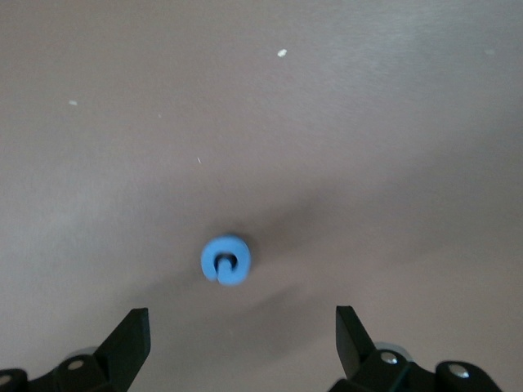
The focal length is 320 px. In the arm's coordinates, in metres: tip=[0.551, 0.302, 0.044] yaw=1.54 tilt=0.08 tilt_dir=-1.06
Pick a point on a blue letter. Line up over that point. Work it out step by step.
Blue letter: at (225, 259)
Going straight down, the gripper lands at: (251, 274)
Gap right in the image ~ -0.016 m
Gap up in the image ~ 0.014 m
Image right, in the arm's axes = (cos(yaw), sin(yaw)) = (cos(1.54), sin(1.54)) = (0.031, 1.000)
Image up, in the arm's axes = (-sin(yaw), cos(yaw)) = (-1.000, 0.031)
Move = gap right * image right + gap up * image up = -0.016 * (0.031, 1.000) + 0.014 * (-1.000, 0.031) = (-0.014, -0.016) m
Target = tip + move = (0.551, 0.302) + (-0.014, -0.016) = (0.537, 0.286) m
Distance to move = sqrt((-0.014)**2 + (-0.016)**2) = 0.021 m
Lined up already (within 0.02 m)? 0.021 >= 0.02, so no
